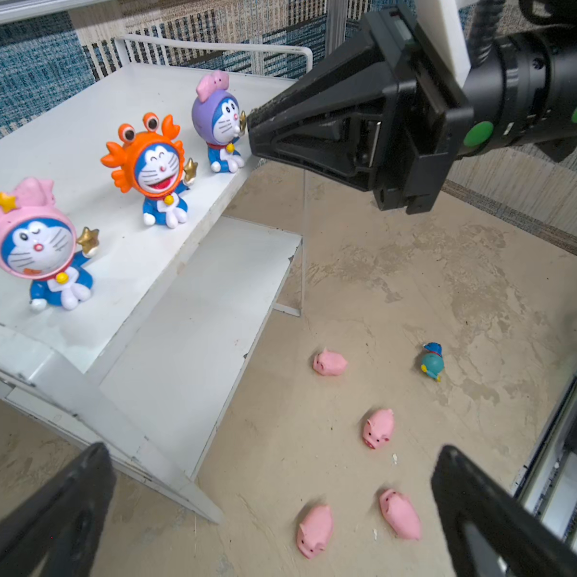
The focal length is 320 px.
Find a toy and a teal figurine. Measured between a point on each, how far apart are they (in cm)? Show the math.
Toy: at (146, 159), depth ~ 15.0 cm
Teal figurine: at (431, 367), depth ~ 45.2 cm
Offset across the image ~ 32.4 cm
Depth offset = 45.2 - 15.0 = 30.2 cm
Distance = sqrt(offset across the image**2 + depth offset**2) = sqrt(32.4**2 + 30.2**2) = 44.3 cm
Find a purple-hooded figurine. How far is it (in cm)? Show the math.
Location: (216, 111)
Opposite edges: (197, 131), (242, 115)
Size in the image = sqrt((242 - 197)**2 + (131 - 115)**2) = 48 px
Actual size ~ 2.8 cm
Distance = focal length * actual size / size in the image = 320 * 2.8 / 48 = 18.7 cm
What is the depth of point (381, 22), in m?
0.177
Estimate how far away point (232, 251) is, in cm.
40.7
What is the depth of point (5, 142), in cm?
24.7
